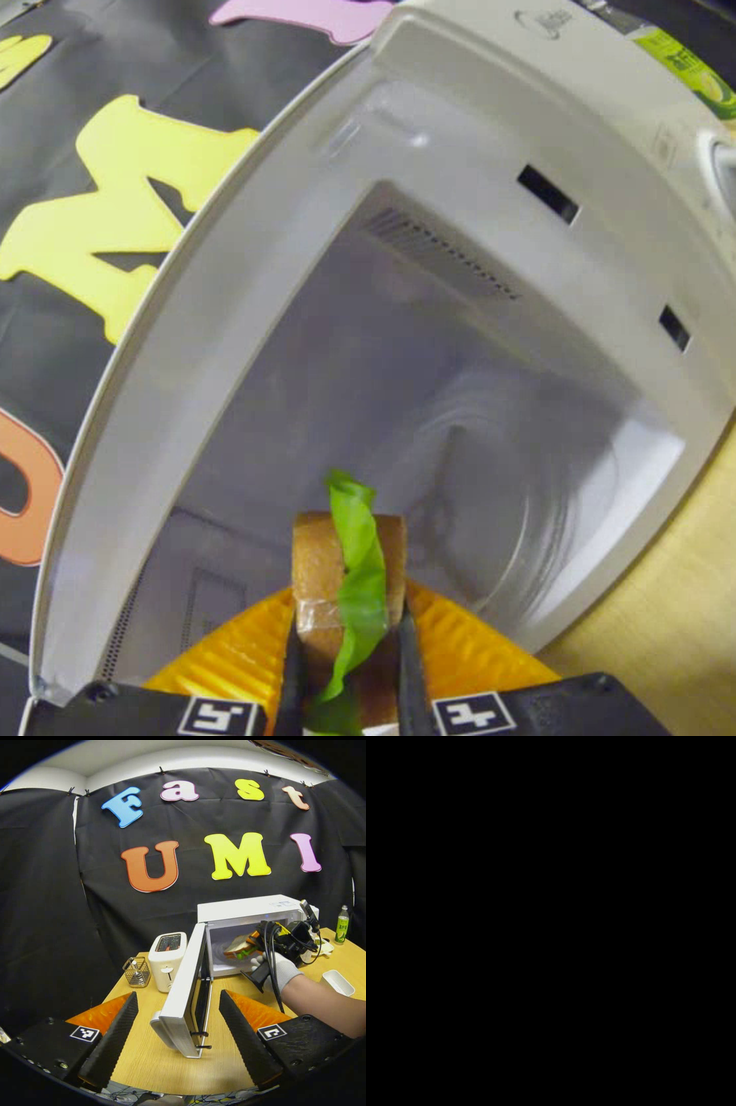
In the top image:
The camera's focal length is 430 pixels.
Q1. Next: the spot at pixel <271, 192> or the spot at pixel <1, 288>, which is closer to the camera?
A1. spot at pixel <271, 192>

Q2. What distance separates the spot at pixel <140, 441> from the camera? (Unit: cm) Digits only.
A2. 8.6

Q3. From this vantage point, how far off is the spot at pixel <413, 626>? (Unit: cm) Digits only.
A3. 9.5

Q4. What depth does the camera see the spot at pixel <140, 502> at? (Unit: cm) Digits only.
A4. 8.9

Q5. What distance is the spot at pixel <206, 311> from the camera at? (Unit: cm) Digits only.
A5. 8.4

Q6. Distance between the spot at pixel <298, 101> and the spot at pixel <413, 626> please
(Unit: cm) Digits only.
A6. 15.3

